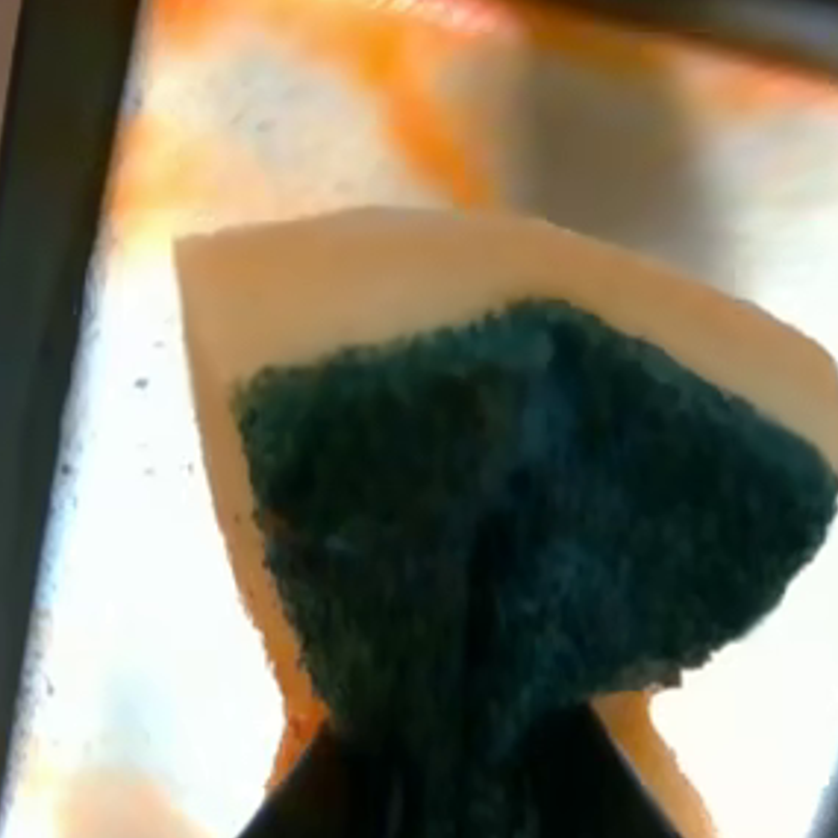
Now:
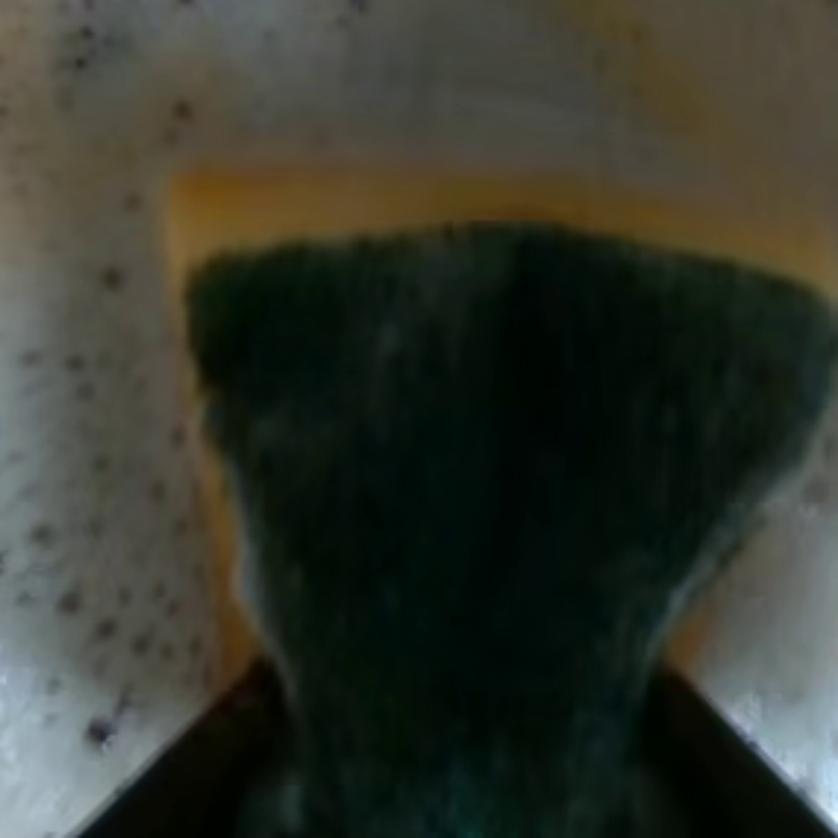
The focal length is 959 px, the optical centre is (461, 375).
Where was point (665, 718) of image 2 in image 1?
on the gripper
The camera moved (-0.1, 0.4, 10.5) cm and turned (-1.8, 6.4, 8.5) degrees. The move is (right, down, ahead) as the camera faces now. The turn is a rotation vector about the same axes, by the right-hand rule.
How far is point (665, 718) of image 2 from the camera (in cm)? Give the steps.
Same point in image 1: it moves with the camera, so can't triangulate
Depth ≈ 7.8 cm
